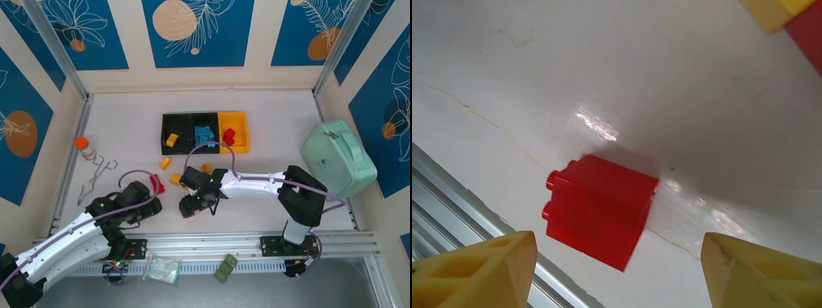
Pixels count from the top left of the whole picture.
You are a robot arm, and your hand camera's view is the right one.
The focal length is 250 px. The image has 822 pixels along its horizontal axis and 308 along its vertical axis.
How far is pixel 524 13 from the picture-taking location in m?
0.120

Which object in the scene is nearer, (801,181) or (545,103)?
(801,181)

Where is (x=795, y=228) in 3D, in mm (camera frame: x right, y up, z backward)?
(75, -31, -104)

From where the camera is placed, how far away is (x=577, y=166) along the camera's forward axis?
0.114 metres

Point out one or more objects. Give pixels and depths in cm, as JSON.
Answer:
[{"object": "red lego", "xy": [598, 215], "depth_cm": 9.9}]

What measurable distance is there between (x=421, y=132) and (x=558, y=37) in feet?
0.415

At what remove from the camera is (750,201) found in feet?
0.354

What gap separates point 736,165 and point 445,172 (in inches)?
7.24

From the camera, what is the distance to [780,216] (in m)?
0.105

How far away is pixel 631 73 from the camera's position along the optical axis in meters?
0.111

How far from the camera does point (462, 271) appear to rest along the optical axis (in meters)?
0.073

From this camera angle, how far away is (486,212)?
0.560 ft

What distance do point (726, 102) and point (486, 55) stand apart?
0.124 meters

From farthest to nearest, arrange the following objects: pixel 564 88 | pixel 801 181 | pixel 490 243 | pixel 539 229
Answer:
pixel 539 229 > pixel 564 88 > pixel 801 181 > pixel 490 243

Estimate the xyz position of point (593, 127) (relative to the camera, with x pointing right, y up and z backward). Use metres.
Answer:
(-0.011, 0.013, -0.124)

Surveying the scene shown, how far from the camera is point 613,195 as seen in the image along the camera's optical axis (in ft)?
0.321

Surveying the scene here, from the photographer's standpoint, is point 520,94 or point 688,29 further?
point 520,94

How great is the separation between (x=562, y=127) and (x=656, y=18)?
6.7 centimetres
